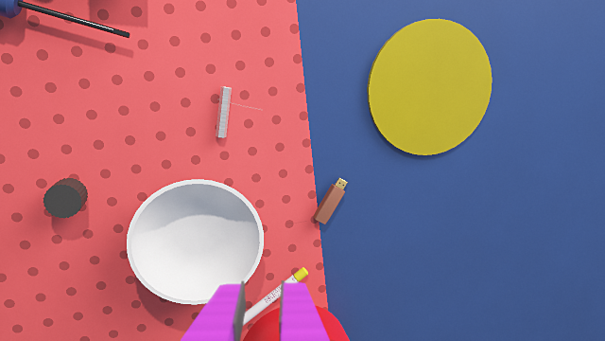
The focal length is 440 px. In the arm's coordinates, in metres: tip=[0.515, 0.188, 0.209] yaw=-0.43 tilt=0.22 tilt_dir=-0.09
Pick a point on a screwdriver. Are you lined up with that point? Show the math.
Screwdriver: at (17, 6)
Where the gripper would land: (222, 142)
Offset right in the picture ≈ -0.118 m
Offset up in the picture ≈ 0.091 m
Picture right, in the arm's axes = (cos(yaw), sin(yaw)) = (cos(-0.43), sin(-0.43)) = (0.909, -0.417)
Picture up, in the arm's axes = (-sin(yaw), cos(yaw)) = (0.417, 0.909)
Move = offset right × picture right + offset up × picture up = -0.118 × (0.909, -0.417) + 0.091 × (0.417, 0.909) = (-0.069, 0.132) m
Goal = tip + move = (0.515, 0.188) + (-0.069, 0.132) = (0.446, 0.320) m
Distance to move = √((-0.069)² + 0.132²) = 0.149 m
Lined up (within 0.02 m)? 0.149 ≥ 0.02, so no
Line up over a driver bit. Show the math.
Driver bit: at (223, 112)
Where the gripper would land: (222, 142)
Offset right in the picture ≈ 0.002 m
Offset up in the picture ≈ 0.023 m
Picture right, in the arm's axes = (cos(yaw), sin(yaw)) = (cos(-0.43), sin(-0.43)) = (0.909, -0.417)
Picture up, in the arm's axes = (-sin(yaw), cos(yaw)) = (0.417, 0.909)
Move = offset right × picture right + offset up × picture up = 0.002 × (0.909, -0.417) + 0.023 × (0.417, 0.909) = (0.011, 0.020) m
Goal = tip + move = (0.515, 0.188) + (0.011, 0.020) = (0.526, 0.208) m
Distance to move = √(0.011² + 0.020²) = 0.023 m
Already lined up (within 0.02 m)? 0.023 ≥ 0.02, so no
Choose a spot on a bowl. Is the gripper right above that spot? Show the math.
Bowl: at (194, 241)
Where the gripper would land: (222, 142)
Offset right in the picture ≈ -0.026 m
Offset up in the picture ≈ -0.073 m
Picture right, in the arm's axes = (cos(yaw), sin(yaw)) = (cos(-0.43), sin(-0.43)) = (0.909, -0.417)
Picture up, in the arm's axes = (-sin(yaw), cos(yaw)) = (0.417, 0.909)
Move = offset right × picture right + offset up × picture up = -0.026 × (0.909, -0.417) + (-0.073) × (0.417, 0.909) = (-0.054, -0.056) m
Goal = tip + move = (0.515, 0.188) + (-0.054, -0.056) = (0.461, 0.132) m
Distance to move = √((-0.054)² + (-0.056)²) = 0.078 m
Lined up (within 0.02 m)? 0.078 ≥ 0.02, so no
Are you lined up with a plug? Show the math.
Plug: at (330, 201)
Where the gripper would land: (222, 142)
Offset right in the picture ≈ 0.079 m
Offset up in the picture ≈ -0.050 m
Picture right, in the arm's axes = (cos(yaw), sin(yaw)) = (cos(-0.43), sin(-0.43)) = (0.909, -0.417)
Picture up, in the arm's axes = (-sin(yaw), cos(yaw)) = (0.417, 0.909)
Move = offset right × picture right + offset up × picture up = 0.079 × (0.909, -0.417) + (-0.050) × (0.417, 0.909) = (0.051, -0.078) m
Goal = tip + move = (0.515, 0.188) + (0.051, -0.078) = (0.566, 0.110) m
Distance to move = √(0.051² + (-0.078)²) = 0.093 m
Lined up (within 0.02 m)? 0.093 ≥ 0.02, so no
